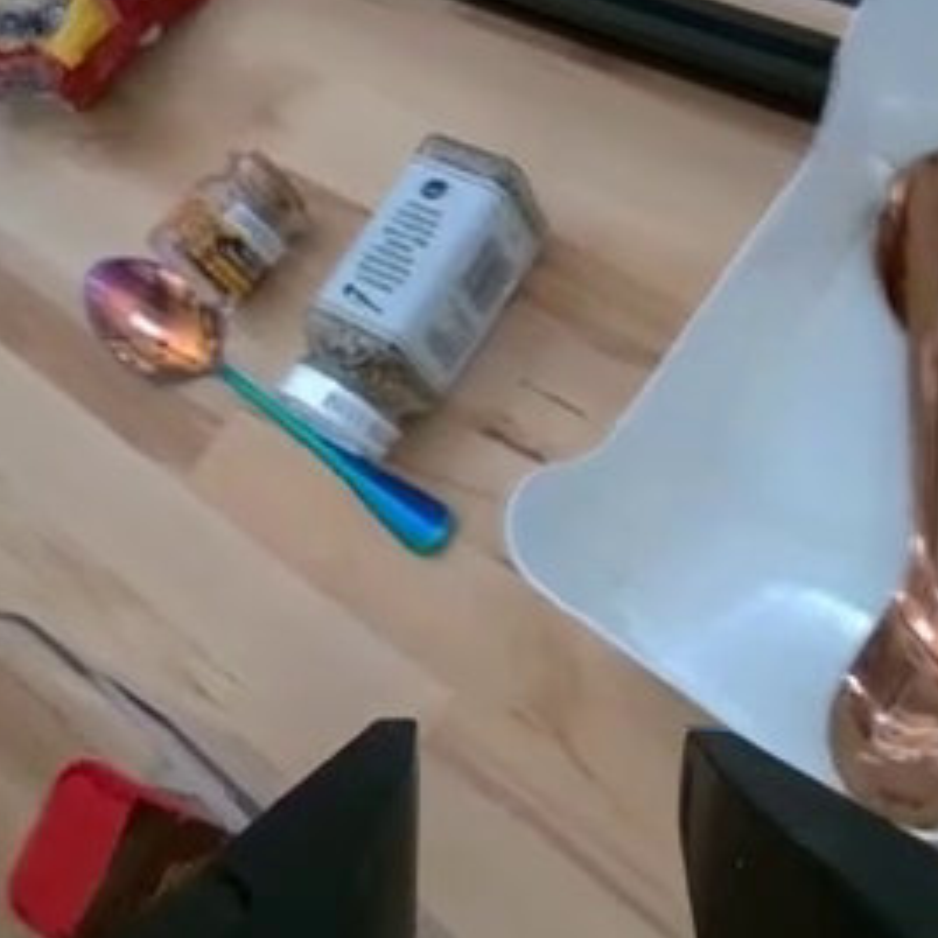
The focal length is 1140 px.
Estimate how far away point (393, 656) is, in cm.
38.7
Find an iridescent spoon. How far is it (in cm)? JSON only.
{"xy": [155, 323], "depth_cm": 44.6}
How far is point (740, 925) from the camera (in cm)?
8.7
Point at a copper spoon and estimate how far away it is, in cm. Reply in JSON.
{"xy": [918, 712], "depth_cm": 26.1}
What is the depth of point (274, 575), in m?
0.417
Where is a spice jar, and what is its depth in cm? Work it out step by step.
Location: (232, 225)
Endpoints: (194, 187), (275, 268)
Span in pixels = √((275 - 194)² + (268 - 187)²) = 115 px
Physical span ≈ 4.3 cm
Depth = focal length · physical span / span in pixels = 1140 · 4.3 / 115 = 42.6 cm
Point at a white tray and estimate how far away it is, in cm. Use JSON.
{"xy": [708, 537], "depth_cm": 35.2}
